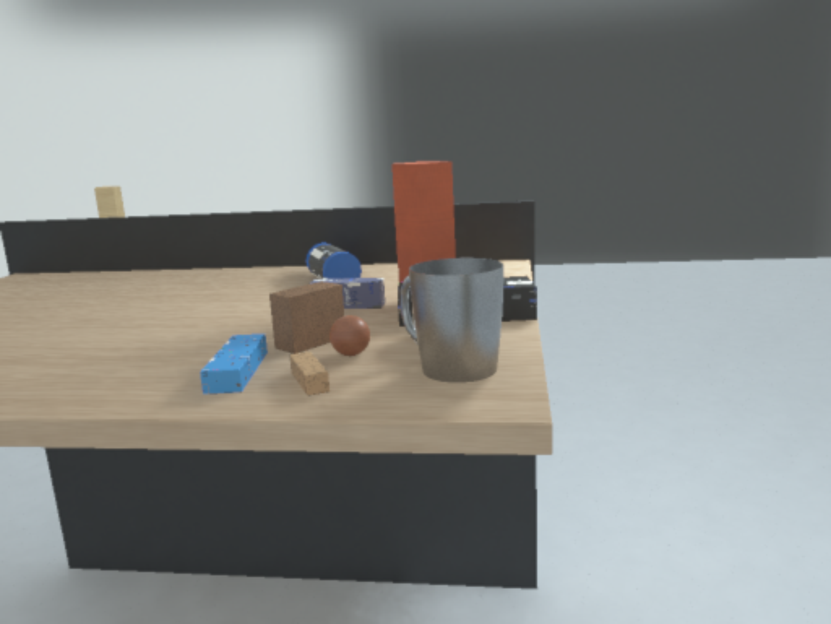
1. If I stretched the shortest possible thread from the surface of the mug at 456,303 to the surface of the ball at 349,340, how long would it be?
4.5 cm
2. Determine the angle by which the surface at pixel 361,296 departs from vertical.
0°
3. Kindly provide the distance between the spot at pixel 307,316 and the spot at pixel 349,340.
8.0 cm
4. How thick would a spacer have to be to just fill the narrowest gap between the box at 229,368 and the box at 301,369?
4.2 cm
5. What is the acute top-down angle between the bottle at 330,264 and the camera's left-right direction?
68°
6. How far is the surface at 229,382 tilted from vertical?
0°
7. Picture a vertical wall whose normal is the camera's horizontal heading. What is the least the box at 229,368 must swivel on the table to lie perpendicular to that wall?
0°
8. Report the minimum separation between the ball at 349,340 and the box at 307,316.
3.7 cm
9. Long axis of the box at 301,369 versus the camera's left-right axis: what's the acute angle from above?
68°
